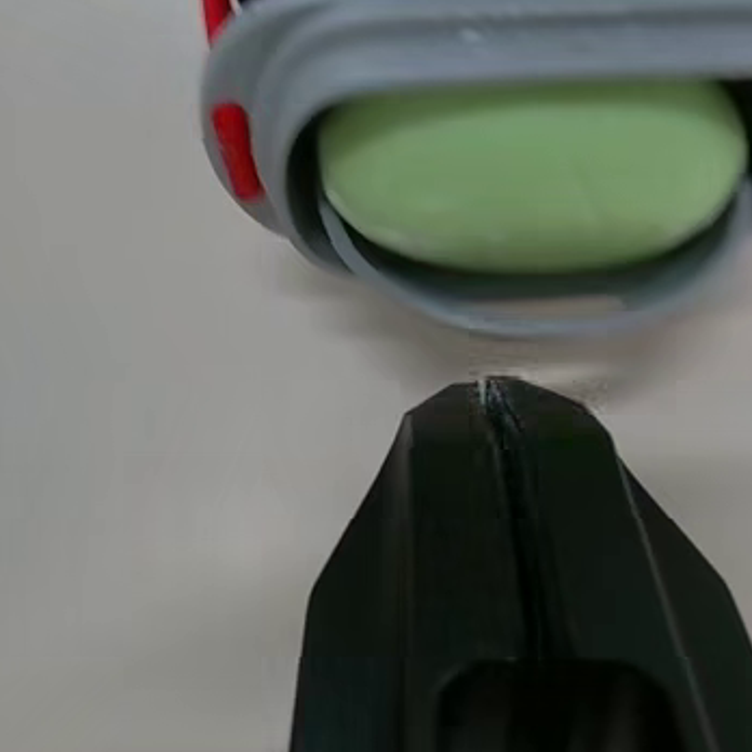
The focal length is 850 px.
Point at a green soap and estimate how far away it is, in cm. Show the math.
Position in the image: (545, 178)
Opposite edges: (324, 186), (743, 171)
Span in the image = √((743 − 324)² + (186 − 171)²) = 419 px
Actual span ≈ 4.9 cm
Depth = focal length × actual span ÷ span in the image = 850 × 4.9 ÷ 419 = 9.9 cm
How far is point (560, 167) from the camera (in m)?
0.09
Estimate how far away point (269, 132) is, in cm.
9.8
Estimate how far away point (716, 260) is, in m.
0.10
